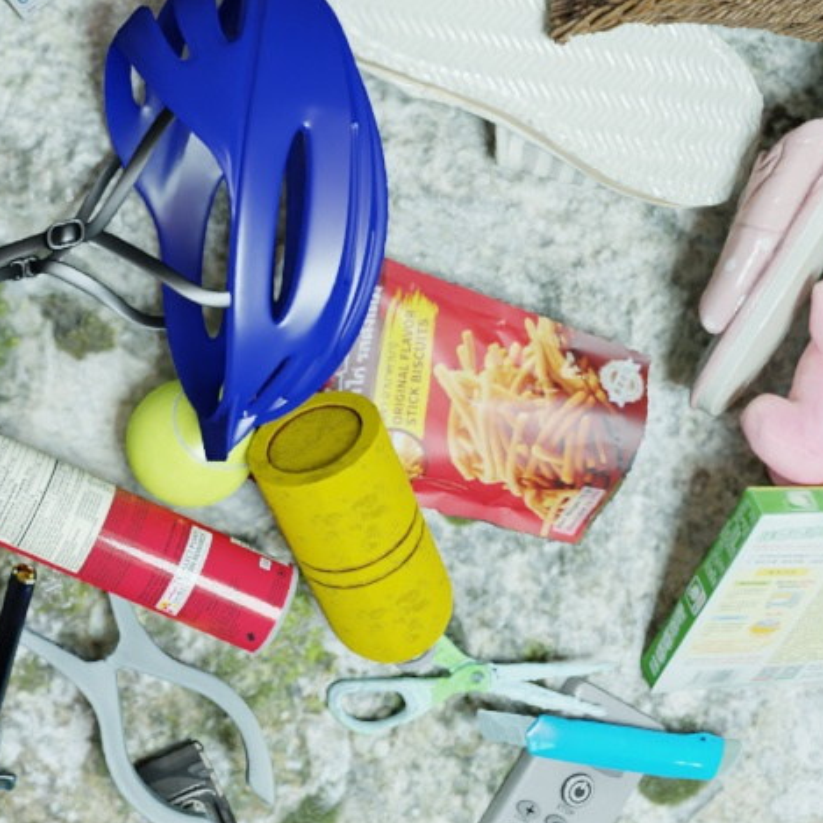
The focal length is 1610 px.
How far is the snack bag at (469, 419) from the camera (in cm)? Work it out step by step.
Edge pixels: (344, 362), (630, 470)
Real size across the view ≈ 16.7 cm
Apparent size = √((630 − 344)² + (470 − 362)²) = 306 px
Distance = focal length × real size ÷ apparent size = 1610 × 16.7 ÷ 306 = 87.9 cm
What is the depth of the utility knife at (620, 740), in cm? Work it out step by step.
Edge pixels: (480, 732), (728, 760)
Real size across the view ≈ 14.7 cm
Apparent size = √((728 − 480)² + (760 − 732)²) = 250 px
Distance = focal length × real size ÷ apparent size = 1610 × 14.7 ÷ 250 = 94.7 cm
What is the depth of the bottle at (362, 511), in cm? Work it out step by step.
Edge pixels: (296, 408), (422, 657)
Real size across the view ≈ 14.5 cm
Apparent size = √((422 − 296)² + (657 − 408)²) = 279 px
Distance = focal length × real size ÷ apparent size = 1610 × 14.5 ÷ 279 = 83.7 cm
